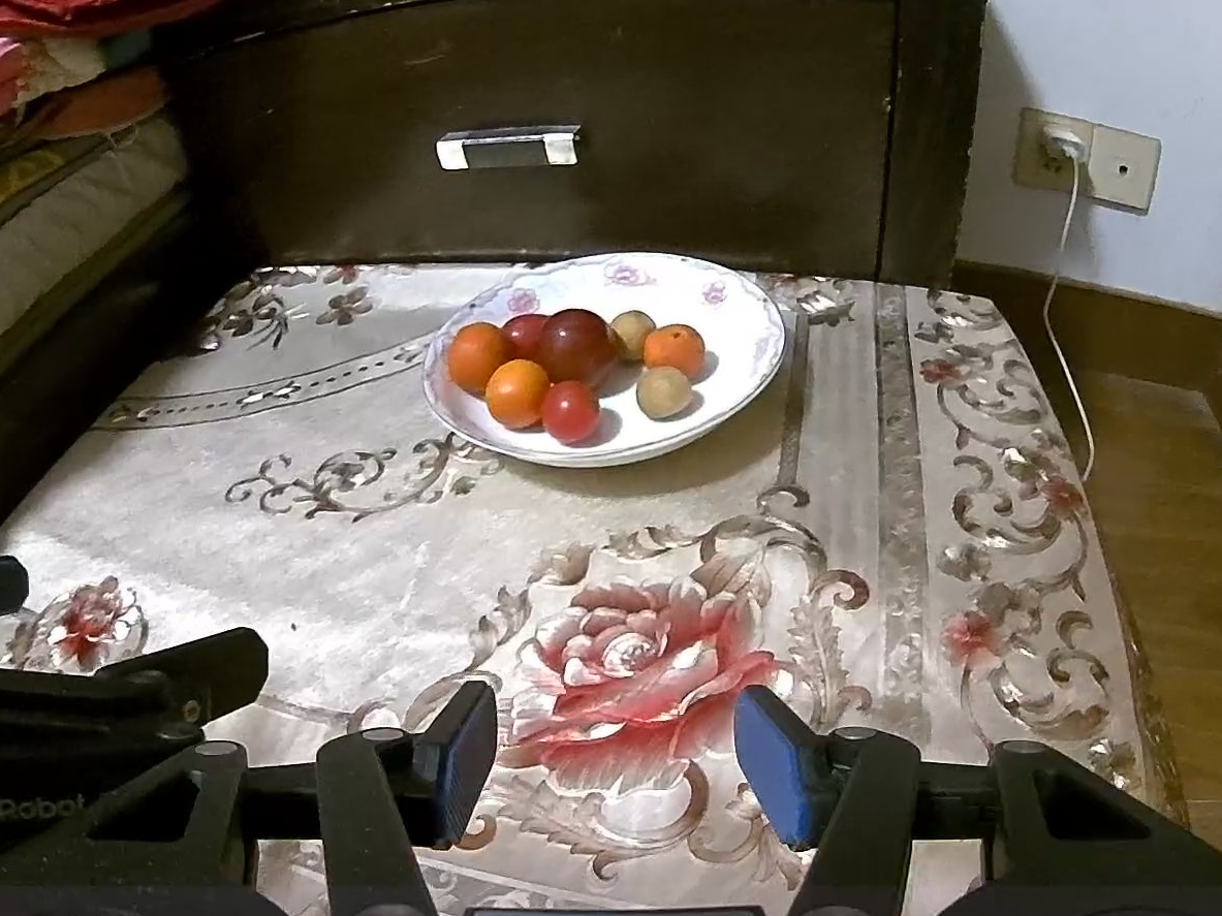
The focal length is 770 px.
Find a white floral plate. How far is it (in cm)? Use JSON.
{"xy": [743, 329], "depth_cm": 38.7}
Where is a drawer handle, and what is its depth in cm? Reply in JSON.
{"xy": [490, 148], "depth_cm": 42.0}
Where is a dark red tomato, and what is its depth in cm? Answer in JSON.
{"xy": [570, 409], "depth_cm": 34.4}
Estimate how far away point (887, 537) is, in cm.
30.5
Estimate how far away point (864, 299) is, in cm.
42.8
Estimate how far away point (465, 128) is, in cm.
43.0
